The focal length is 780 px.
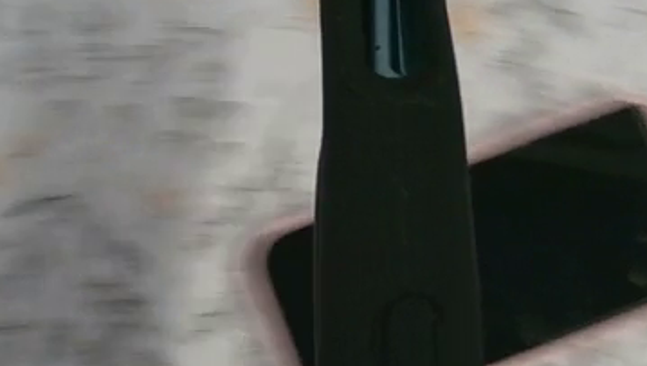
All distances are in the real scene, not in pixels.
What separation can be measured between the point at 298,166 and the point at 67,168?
8.4 cm

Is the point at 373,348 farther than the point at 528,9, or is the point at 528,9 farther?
the point at 528,9

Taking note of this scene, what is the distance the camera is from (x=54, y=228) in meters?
0.290

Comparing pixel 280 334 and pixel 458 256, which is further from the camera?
pixel 280 334

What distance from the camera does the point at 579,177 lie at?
0.262 metres

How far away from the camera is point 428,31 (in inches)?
2.90

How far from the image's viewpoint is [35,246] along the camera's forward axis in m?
0.290

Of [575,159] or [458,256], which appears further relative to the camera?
[575,159]

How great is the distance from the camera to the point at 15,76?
0.975ft

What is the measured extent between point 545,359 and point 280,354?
0.310ft

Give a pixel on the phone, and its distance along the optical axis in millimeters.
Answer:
(566, 240), 260 millimeters

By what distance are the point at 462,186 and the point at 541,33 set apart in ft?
0.756

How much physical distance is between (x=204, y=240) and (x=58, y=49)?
0.287 feet

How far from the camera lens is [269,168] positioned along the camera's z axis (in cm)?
28.4

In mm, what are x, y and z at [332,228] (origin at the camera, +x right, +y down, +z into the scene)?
(1, 4, 63)

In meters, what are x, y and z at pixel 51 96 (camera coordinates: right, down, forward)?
(-0.098, -0.030, 0.295)

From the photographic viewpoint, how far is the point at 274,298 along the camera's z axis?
0.279 metres

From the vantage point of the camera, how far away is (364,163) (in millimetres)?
66
